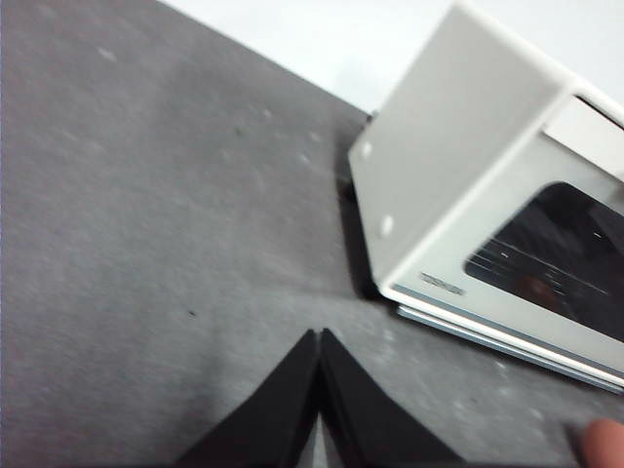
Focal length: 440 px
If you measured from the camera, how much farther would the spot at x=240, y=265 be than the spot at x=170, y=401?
0.095 m
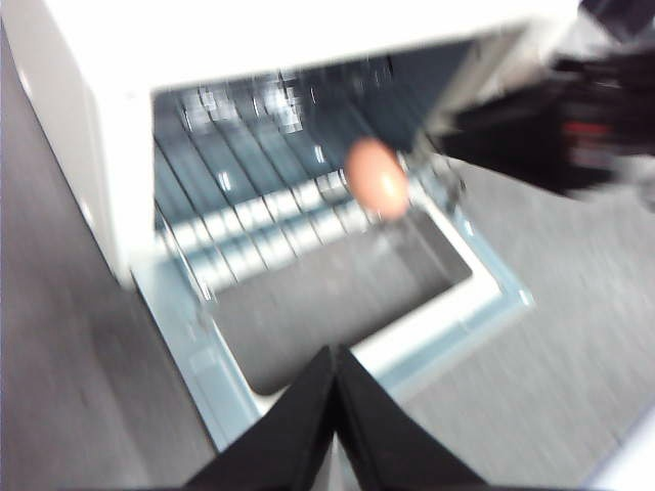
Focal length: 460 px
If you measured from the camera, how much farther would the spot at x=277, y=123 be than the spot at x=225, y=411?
0.125 m
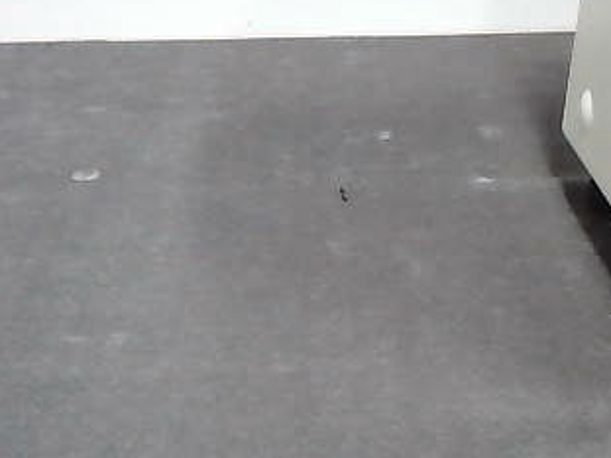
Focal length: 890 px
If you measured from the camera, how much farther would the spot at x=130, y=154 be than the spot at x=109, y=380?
0.190 m
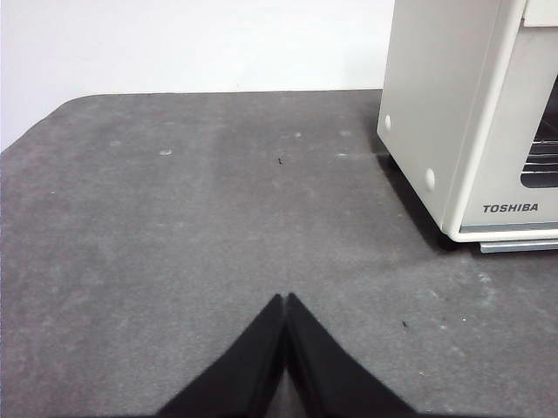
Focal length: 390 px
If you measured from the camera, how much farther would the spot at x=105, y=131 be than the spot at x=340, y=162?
0.084 m
